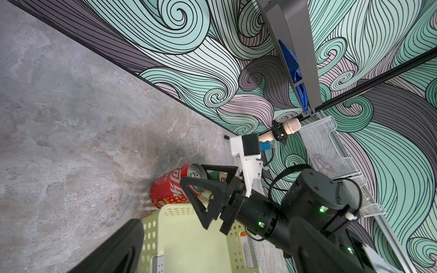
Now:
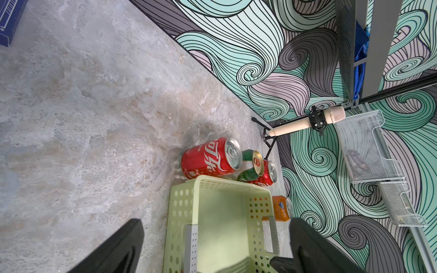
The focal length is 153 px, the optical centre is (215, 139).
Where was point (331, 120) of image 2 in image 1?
[290, 131]
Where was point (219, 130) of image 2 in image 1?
[191, 153]
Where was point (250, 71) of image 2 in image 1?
[216, 95]
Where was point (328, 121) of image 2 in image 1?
[288, 132]
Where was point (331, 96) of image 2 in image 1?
[291, 108]
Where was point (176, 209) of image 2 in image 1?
[145, 243]
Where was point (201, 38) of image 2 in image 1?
[164, 72]
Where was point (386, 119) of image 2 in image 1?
[339, 122]
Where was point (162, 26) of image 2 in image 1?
[125, 66]
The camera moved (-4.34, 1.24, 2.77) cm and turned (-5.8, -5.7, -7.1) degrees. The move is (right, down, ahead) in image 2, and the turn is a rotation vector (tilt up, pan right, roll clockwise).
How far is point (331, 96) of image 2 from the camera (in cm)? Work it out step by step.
In image 1: (291, 108)
Lens distortion: small
With the camera's turn undone = (291, 108) rotated by (5.8, 5.7, 7.1) degrees = (318, 101)
Disparity in x = 318 - 331 = -13 px
Pixels from centre = 318 - 215 = 103 px
Depth = (focal length * move right - pixels from centre * move ahead) / disparity = (153 * (-4.34) - 103 * 2.77) / (-13) = (-664.02 - 285.31) / (-13) = -949.33 / (-13) = 73.0 cm
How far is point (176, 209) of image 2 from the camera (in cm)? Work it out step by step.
In image 1: (145, 243)
Lens distortion: small, but non-square pixels can throw off triangulation
Depth by eye ≈ 24.9 cm
